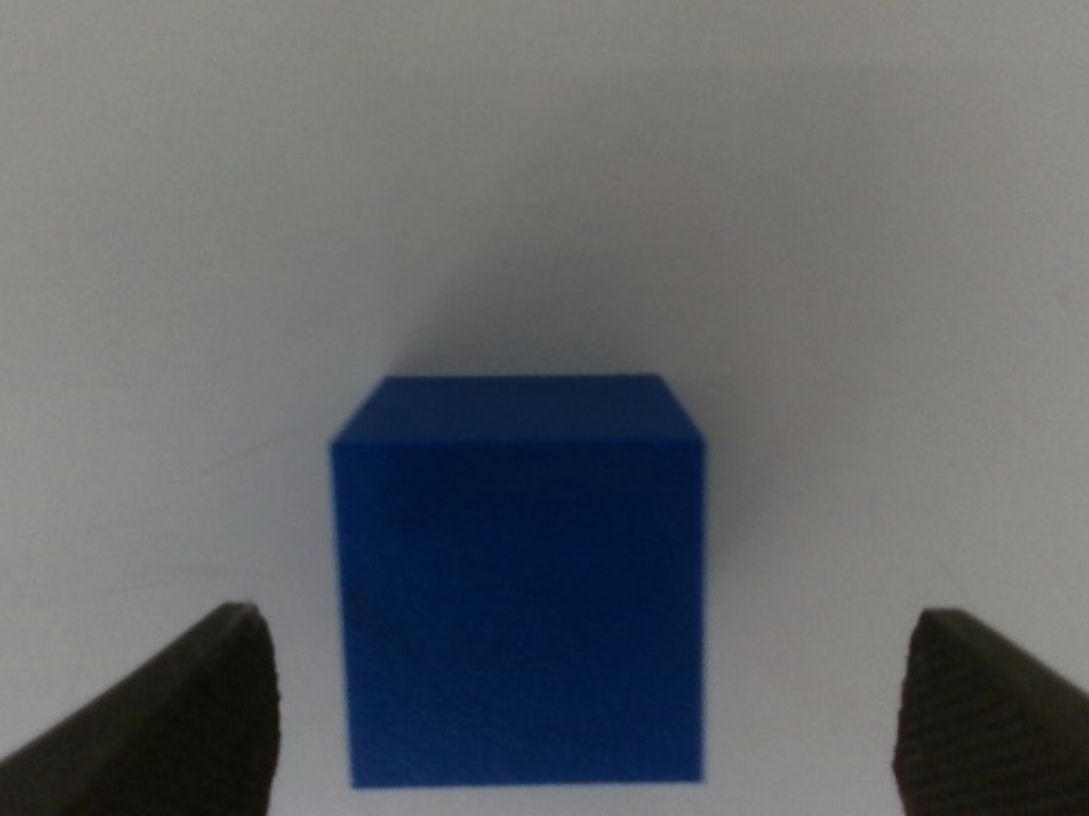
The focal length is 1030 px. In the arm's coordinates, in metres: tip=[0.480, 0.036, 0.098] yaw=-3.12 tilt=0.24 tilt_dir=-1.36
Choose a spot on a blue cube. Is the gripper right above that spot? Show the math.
Blue cube: at (518, 482)
Going straight down, the gripper lands at: (591, 614)
Offset right in the picture ≈ -0.010 m
Offset up in the picture ≈ 0.019 m
Picture right, in the arm's axes = (cos(yaw), sin(yaw)) = (cos(-3.12), sin(-3.12)) = (-1.000, -0.022)
Picture up, in the arm's axes = (-sin(yaw), cos(yaw)) = (0.022, -1.000)
Move = offset right · picture right + offset up · picture up = -0.010 · (-1.000, -0.022) + 0.019 · (0.022, -1.000) = (0.010, -0.019) m
Goal = tip + move = (0.480, 0.036) + (0.010, -0.019) = (0.490, 0.017) m
Distance to move = √(0.010² + (-0.019)²) = 0.021 m
Lined up (within 0.02 m)? 0.021 ≥ 0.02, so no
